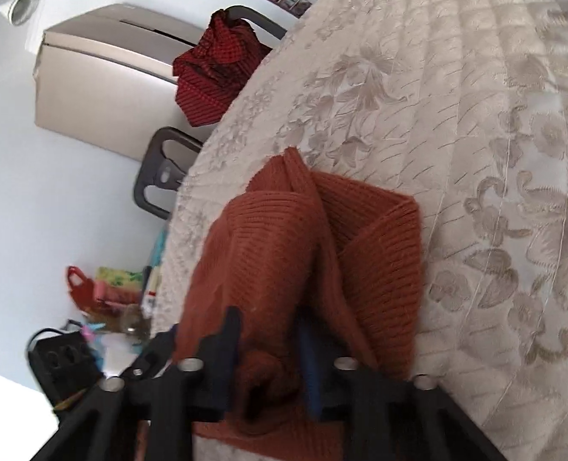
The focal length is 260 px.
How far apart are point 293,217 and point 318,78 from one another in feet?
0.678

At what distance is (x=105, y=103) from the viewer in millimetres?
957

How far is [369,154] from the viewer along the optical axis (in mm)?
150

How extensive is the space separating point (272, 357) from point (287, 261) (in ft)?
0.132

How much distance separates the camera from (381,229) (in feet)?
0.353

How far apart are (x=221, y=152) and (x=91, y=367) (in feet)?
1.386

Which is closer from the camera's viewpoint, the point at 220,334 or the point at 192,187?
the point at 220,334

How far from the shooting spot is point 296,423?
103 mm

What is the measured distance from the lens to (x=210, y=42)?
26.33 inches

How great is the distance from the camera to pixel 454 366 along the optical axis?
2.81 inches

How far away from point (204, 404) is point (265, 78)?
0.496 m

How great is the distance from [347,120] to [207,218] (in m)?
0.290

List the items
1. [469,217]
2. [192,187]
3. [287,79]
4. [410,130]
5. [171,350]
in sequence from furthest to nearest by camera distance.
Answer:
[192,187], [287,79], [171,350], [410,130], [469,217]

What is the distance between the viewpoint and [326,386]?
0.223 ft

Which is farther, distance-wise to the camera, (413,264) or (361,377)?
(413,264)

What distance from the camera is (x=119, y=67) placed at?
32.81 inches

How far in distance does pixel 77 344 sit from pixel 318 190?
27.8 cm

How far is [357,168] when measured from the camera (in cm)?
15.6

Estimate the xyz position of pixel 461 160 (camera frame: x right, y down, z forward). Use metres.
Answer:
(0.081, -0.033, 0.097)

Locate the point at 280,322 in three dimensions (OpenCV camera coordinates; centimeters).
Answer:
(-0.1, 3.7, 10.0)

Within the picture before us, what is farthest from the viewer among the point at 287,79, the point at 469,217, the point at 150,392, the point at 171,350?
the point at 287,79

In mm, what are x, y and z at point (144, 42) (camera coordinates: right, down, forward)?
(-639, -933, 888)

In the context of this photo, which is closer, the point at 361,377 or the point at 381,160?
the point at 361,377
